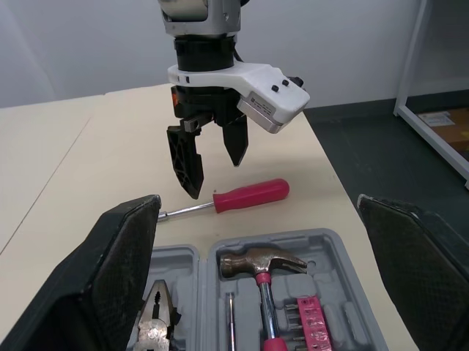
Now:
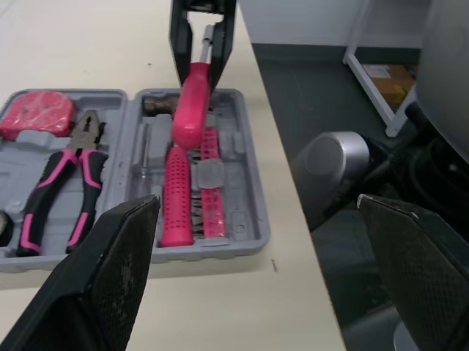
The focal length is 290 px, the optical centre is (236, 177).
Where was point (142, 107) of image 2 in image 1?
[218, 270]
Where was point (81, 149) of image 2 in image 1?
[152, 350]
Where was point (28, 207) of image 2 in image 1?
out of view
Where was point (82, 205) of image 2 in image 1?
out of view
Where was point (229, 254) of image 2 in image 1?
out of view
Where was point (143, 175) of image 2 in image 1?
out of view
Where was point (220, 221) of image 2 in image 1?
out of view
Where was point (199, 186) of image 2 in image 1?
out of view
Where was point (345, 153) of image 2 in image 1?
out of view
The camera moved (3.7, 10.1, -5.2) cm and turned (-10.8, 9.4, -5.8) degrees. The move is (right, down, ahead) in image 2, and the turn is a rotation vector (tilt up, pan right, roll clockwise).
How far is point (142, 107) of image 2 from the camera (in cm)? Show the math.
Match in image 1: (218, 270)
Lens distortion: small
With the camera's turn undone = (218, 270) rotated by (10.8, -9.4, 5.8) degrees = (164, 209)
Disparity in y = 209 - 107 = 102 px
Pixels from centre = 209 - 177 = 32 px
Depth = (focal length * move down - pixels from centre * move ahead) / disparity = (290 * 10.1 - 32 * (-5.2)) / 102 = (2929 - (-166.4)) / 102 = 3095.4 / 102 = 30.3 cm
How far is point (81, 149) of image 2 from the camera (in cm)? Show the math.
Match in image 1: (152, 350)
Lens distortion: small
With the camera's turn undone = (152, 350) rotated by (10.8, -9.4, 5.8) degrees = (93, 280)
Disparity in y = 280 - 149 = 131 px
Pixels from centre = 280 - 177 = 103 px
Depth = (focal length * move down - pixels from centre * move ahead) / disparity = (290 * 10.1 - 103 * (-5.2)) / 131 = (2929 - (-535.6)) / 131 = 3464.6 / 131 = 26.4 cm
